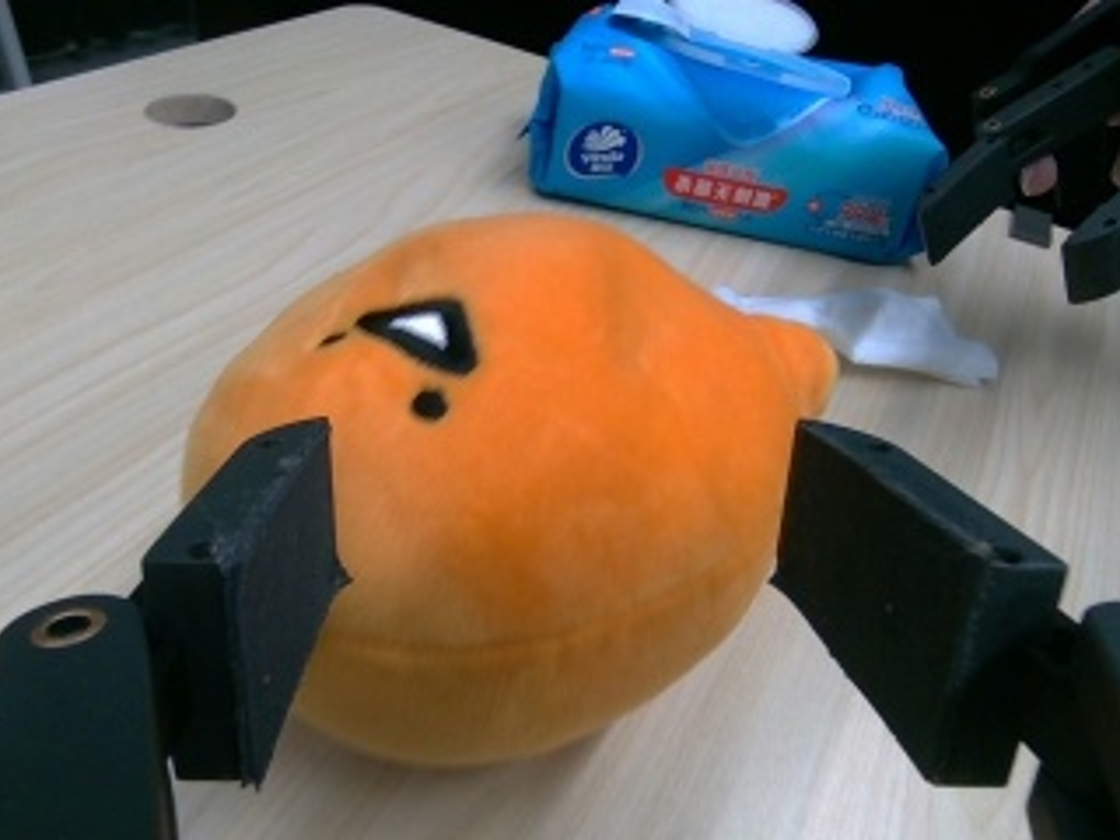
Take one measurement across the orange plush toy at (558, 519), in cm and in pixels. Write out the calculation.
Real size ≈ 10.0 cm
Endpoints: (417, 237), (647, 697)
Size in pixels = √((647 - 417)² + (697 - 237)²) = 514 px
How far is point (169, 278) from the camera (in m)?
0.311
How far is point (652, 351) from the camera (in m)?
0.144
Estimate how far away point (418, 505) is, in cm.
11.9
